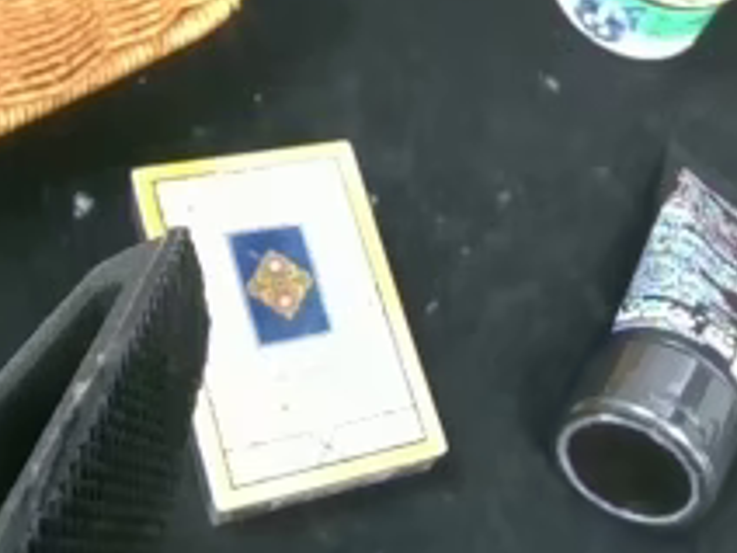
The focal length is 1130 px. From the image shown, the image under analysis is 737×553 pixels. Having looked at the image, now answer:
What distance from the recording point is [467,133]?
1.165 feet

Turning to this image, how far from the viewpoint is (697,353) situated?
11.64 inches

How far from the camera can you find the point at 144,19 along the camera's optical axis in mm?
327

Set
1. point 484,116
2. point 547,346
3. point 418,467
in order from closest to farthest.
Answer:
point 418,467, point 547,346, point 484,116

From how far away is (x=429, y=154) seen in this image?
349mm

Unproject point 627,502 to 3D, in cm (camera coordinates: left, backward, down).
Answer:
(-7.2, -30.4, 6.3)

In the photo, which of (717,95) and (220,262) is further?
(717,95)

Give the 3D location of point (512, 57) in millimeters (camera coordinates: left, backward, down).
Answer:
(-49, -372, -73)

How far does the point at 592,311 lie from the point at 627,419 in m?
0.06

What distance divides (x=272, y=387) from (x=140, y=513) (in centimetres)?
19.1

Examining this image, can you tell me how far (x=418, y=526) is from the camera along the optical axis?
303mm

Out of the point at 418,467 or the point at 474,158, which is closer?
the point at 418,467

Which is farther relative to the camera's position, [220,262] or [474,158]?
[474,158]

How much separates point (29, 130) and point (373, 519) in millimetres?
145

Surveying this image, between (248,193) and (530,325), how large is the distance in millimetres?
90

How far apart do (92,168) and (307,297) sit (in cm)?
7.4

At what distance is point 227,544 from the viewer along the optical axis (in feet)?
0.96

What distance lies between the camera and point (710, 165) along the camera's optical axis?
1.220 feet

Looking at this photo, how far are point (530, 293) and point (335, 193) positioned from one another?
66 millimetres

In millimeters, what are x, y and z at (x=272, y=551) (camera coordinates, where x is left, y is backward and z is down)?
(23, -294, 71)

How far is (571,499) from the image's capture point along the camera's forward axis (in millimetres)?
313

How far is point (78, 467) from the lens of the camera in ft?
0.30

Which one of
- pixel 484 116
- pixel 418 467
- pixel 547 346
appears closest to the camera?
pixel 418 467
